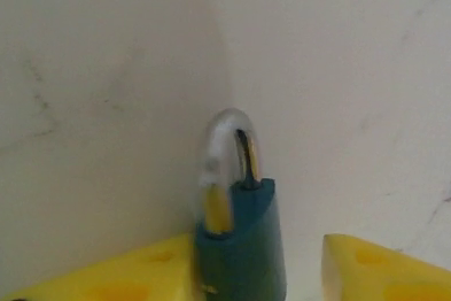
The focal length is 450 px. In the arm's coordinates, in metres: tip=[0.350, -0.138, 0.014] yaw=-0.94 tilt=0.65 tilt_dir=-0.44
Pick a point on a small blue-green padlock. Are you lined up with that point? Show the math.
Small blue-green padlock: at (240, 257)
Where the gripper would land if lowered straight down: (264, 257)
Error right in the picture ≈ -0.010 m
Error up in the picture ≈ 0.006 m
Picture right, in the arm's axes = (cos(yaw), sin(yaw)) = (cos(-0.94), sin(-0.94)) = (0.590, -0.808)
Picture up, in the arm's axes = (-sin(yaw), cos(yaw)) = (0.808, 0.590)
Move = error right · picture right + error up · picture up = -0.010 · (0.590, -0.808) + 0.006 · (0.808, 0.590) = (-0.001, 0.012) m
New position = tip + move = (0.350, -0.138) + (-0.001, 0.012) = (0.349, -0.126) m
Distance to move = √((-0.001)² + 0.012²) = 0.012 m
Lined up (within 0.02 m)? 0.012 < 0.02, so yes
